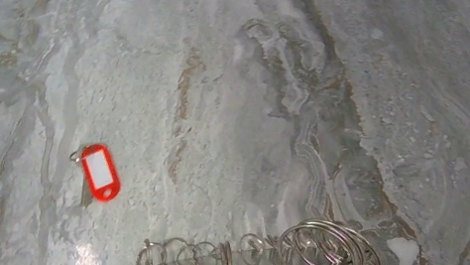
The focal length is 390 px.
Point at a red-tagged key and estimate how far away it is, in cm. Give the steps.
Position in the image: (98, 172)
Edge pixels: (84, 177), (114, 167)
Apparent size = √((114 - 84)² + (177 - 167)²) = 32 px
True size ≈ 2.4 cm
Depth = focal length × true size / apparent size = 390 × 2.4 / 32 = 29.2 cm
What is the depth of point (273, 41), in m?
0.331
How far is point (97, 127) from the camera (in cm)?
31.7
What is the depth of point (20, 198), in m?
0.299
